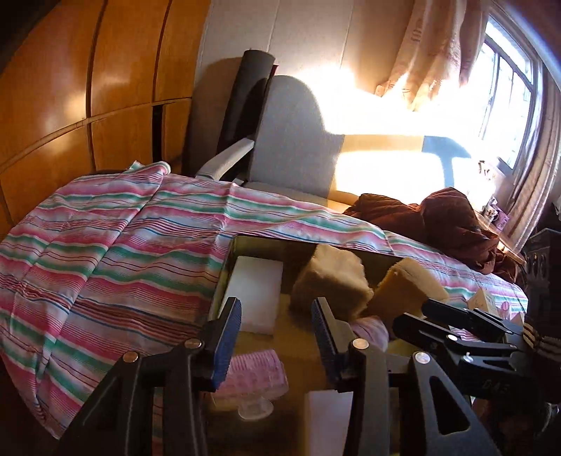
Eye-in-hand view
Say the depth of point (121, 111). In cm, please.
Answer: 55.3 centimetres
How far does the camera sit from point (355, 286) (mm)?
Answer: 206 millimetres
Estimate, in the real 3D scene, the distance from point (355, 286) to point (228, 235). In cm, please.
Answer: 20.2 centimetres
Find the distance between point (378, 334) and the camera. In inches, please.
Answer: 7.3 inches
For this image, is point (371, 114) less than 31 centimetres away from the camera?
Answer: no
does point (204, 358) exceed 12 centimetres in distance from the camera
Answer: no
